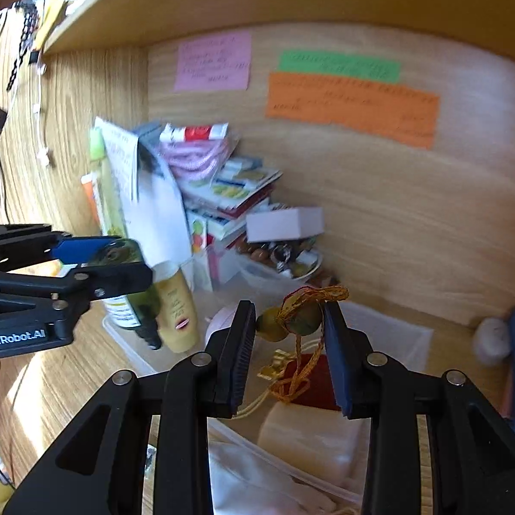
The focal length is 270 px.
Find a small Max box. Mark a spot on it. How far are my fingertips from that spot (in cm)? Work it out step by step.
Where the fingertips would meet: at (288, 317), depth ~ 12.9 cm
Small Max box: at (293, 223), depth ~ 28.8 cm
Forward = object depth - fingertip depth = 28.8 - 12.9 = 15.9 cm
Right of the fingertips ~ 0.7 cm
Down from the fingertips ~ -5.9 cm
Straight-line distance = sqrt(forward**2 + right**2 + down**2) = sqrt(15.9**2 + 0.7**2 + (-5.9)**2) = 17.0 cm
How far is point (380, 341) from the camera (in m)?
0.238
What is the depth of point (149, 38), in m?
0.278
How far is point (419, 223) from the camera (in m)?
0.287
